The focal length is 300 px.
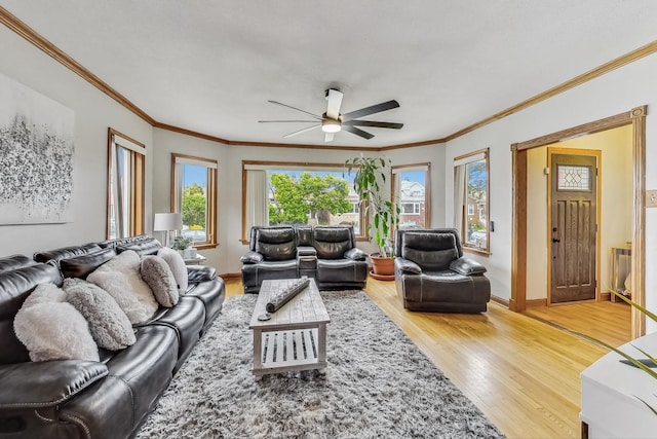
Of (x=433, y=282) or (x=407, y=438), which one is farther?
(x=433, y=282)

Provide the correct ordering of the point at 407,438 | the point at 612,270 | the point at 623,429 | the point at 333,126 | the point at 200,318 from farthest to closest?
the point at 612,270 → the point at 333,126 → the point at 200,318 → the point at 407,438 → the point at 623,429

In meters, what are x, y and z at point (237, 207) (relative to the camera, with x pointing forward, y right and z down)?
(5.58, -1.69, -0.23)

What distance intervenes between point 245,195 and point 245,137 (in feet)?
3.48

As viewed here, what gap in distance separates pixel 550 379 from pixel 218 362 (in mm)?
2569

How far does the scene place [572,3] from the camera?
1.90m

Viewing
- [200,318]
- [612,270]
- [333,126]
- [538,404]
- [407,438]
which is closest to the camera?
[407,438]

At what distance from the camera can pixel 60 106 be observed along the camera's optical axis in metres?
2.58

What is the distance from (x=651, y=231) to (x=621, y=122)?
0.98m

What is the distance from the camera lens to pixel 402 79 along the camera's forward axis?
9.83ft

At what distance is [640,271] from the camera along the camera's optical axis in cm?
251

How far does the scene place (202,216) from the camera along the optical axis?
17.3 feet

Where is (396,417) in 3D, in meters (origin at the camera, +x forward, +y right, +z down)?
(1.81, 0.41, 1.20)

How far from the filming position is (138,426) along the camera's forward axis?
1.59m

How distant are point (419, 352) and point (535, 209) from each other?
2.65 metres

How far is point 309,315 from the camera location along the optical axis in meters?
2.33

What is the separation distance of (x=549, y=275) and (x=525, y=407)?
267 cm

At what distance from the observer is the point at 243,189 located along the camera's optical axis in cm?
559

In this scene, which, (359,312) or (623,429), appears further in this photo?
(359,312)

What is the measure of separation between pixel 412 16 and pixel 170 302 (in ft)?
9.27

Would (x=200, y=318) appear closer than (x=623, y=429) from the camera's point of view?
No

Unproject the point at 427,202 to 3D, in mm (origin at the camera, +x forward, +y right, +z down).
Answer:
(5723, 1889, -333)

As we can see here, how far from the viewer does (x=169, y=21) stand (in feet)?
6.86
